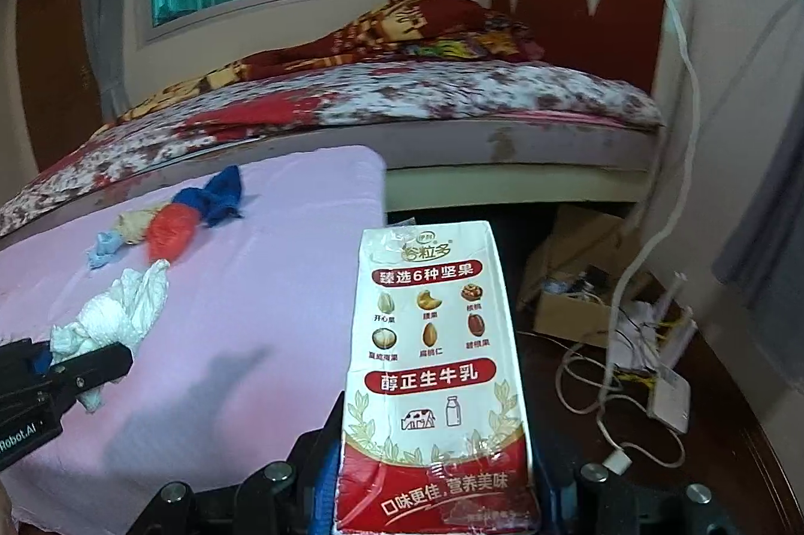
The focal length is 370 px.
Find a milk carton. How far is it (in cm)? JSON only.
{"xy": [436, 373], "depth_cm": 10.0}
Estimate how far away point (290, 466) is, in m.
0.08
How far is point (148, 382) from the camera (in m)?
0.23
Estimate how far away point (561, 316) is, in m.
0.81
